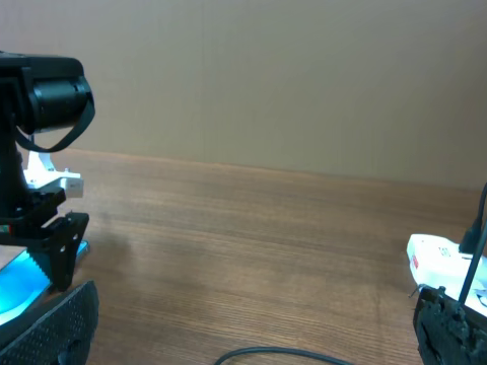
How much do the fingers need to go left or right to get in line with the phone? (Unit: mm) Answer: Left: 243 millimetres.
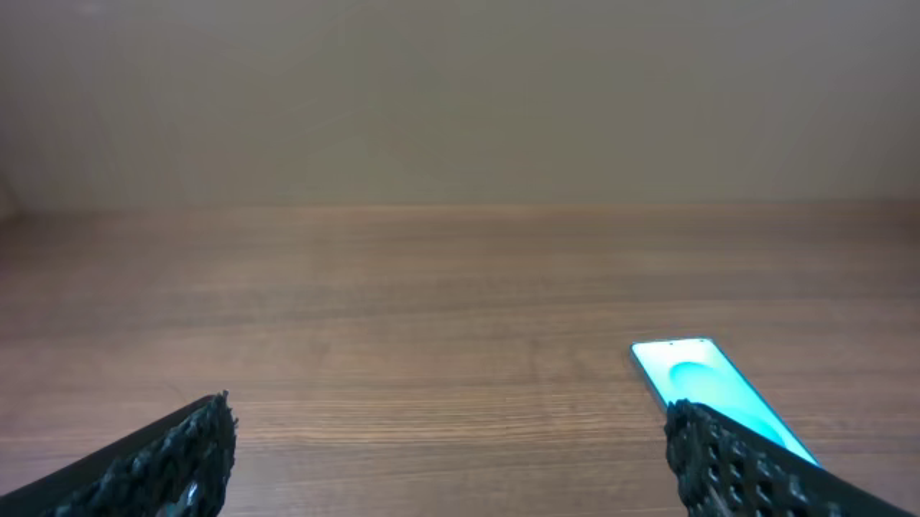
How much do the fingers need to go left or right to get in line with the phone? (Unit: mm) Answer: Right: 172 millimetres.
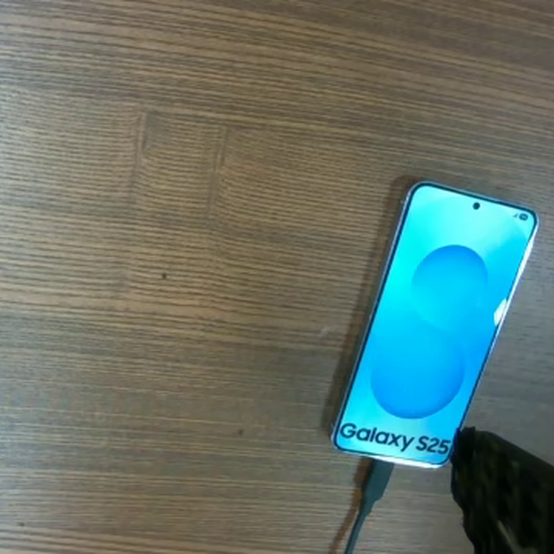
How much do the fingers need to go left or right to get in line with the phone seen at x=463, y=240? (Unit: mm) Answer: Right: 115 millimetres.
